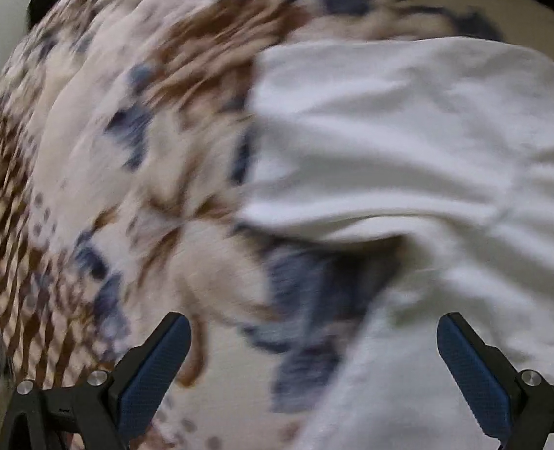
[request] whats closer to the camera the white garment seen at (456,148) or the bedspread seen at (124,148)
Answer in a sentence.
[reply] Comparing the white garment seen at (456,148) and the bedspread seen at (124,148), the smaller distance from the camera belongs to the white garment.
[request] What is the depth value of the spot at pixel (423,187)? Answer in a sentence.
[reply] The camera sees the spot at pixel (423,187) at a depth of 16.8 centimeters.
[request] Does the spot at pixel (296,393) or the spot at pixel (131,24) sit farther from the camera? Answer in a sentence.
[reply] Of the spot at pixel (296,393) and the spot at pixel (131,24), the one farther from the camera is the spot at pixel (131,24).
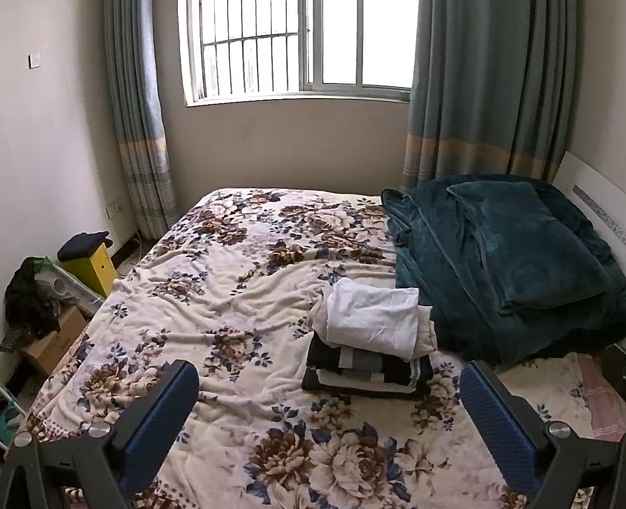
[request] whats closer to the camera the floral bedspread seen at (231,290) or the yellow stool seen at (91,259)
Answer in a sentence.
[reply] Comparing the floral bedspread seen at (231,290) and the yellow stool seen at (91,259), the smaller distance from the camera belongs to the floral bedspread.
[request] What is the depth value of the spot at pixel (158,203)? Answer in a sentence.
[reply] The camera sees the spot at pixel (158,203) at a depth of 207.7 centimeters.
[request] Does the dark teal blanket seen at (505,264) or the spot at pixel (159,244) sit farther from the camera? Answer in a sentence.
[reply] Of the dark teal blanket seen at (505,264) and the spot at pixel (159,244), the one farther from the camera is the spot at pixel (159,244).
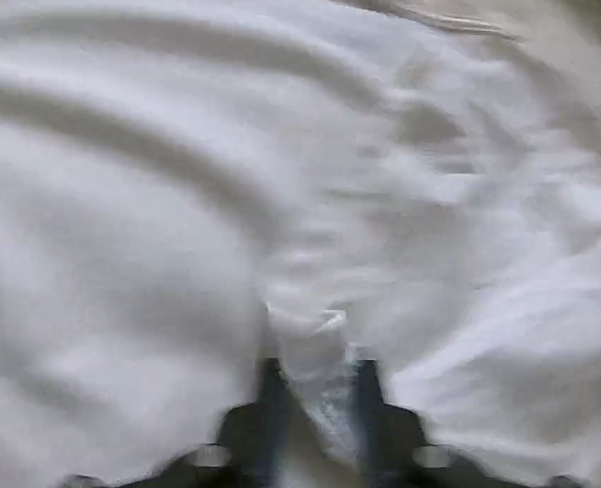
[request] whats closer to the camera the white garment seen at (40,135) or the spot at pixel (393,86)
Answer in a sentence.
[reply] Comparing the white garment seen at (40,135) and the spot at pixel (393,86), the smaller distance from the camera belongs to the white garment seen at (40,135).
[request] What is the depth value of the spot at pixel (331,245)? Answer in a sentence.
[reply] The camera sees the spot at pixel (331,245) at a depth of 13.3 centimeters.
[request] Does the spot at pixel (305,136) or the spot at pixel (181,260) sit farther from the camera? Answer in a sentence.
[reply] Of the spot at pixel (305,136) and the spot at pixel (181,260), the one farther from the camera is the spot at pixel (305,136).
